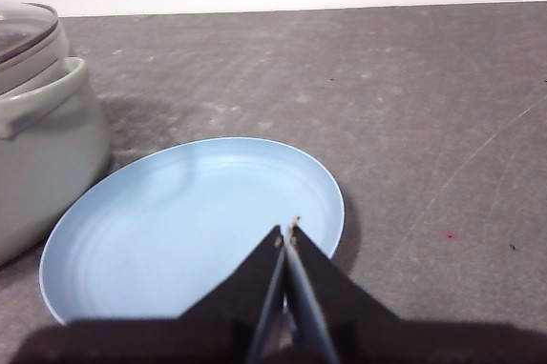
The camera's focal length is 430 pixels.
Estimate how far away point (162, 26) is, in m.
0.777
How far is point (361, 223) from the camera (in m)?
0.307
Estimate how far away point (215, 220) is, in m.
0.324
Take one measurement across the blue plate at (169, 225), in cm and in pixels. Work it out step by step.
Physical size ≈ 20.0 cm
Edge pixels: (40, 283), (328, 171)
Size in the image = sqrt((328 - 40)^2 + (283 - 171)^2) = 309 px
